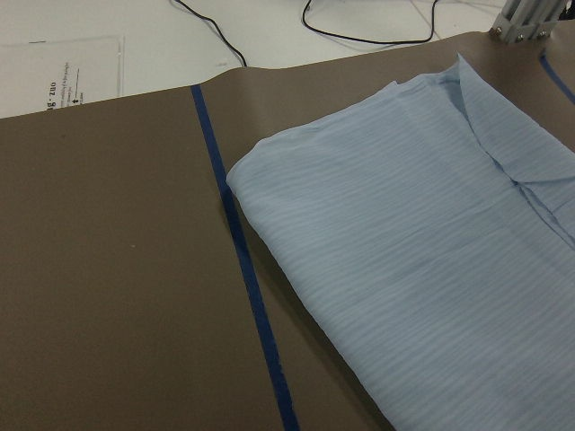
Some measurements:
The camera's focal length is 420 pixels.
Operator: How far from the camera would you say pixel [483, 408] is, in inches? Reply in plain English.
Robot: The camera is separated from pixel [483, 408] by 11.1 inches.
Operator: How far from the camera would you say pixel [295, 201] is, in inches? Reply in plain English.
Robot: The camera is separated from pixel [295, 201] by 14.1 inches.
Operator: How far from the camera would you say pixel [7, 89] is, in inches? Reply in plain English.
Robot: The camera is separated from pixel [7, 89] by 22.4 inches.
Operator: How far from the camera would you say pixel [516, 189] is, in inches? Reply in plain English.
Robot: The camera is separated from pixel [516, 189] by 15.5 inches.
